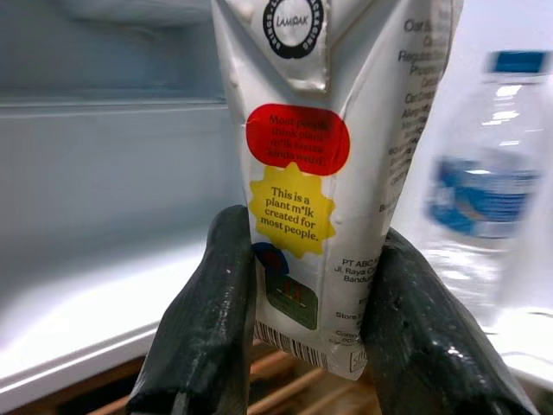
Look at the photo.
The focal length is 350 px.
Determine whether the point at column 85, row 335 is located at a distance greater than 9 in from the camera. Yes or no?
yes
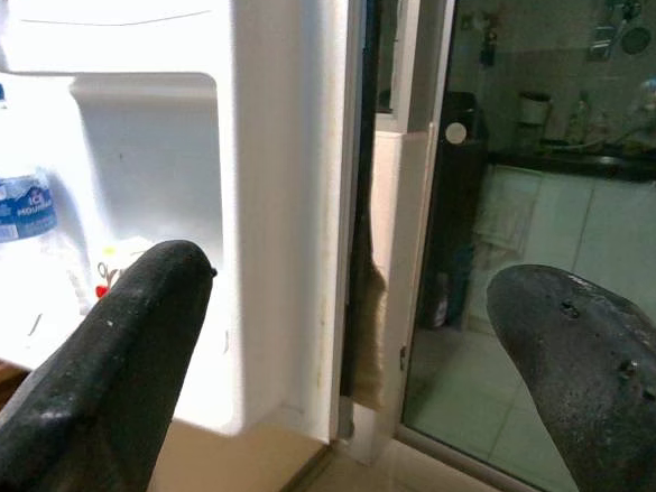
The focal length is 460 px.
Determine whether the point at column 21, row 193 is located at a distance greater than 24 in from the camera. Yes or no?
no
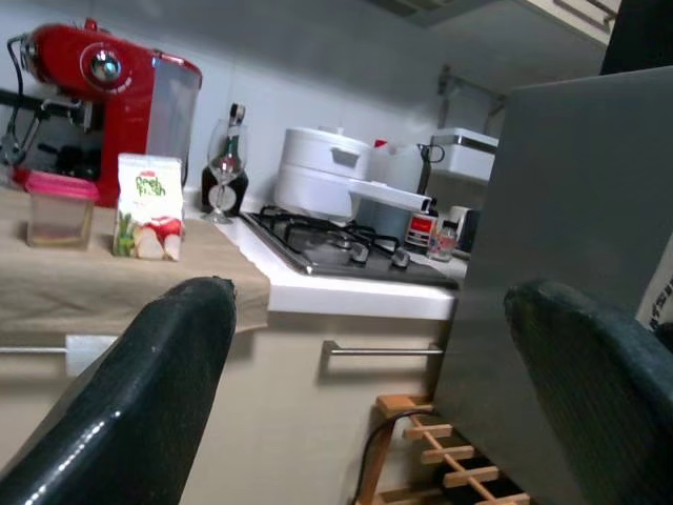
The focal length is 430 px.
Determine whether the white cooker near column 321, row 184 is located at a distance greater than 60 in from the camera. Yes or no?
no
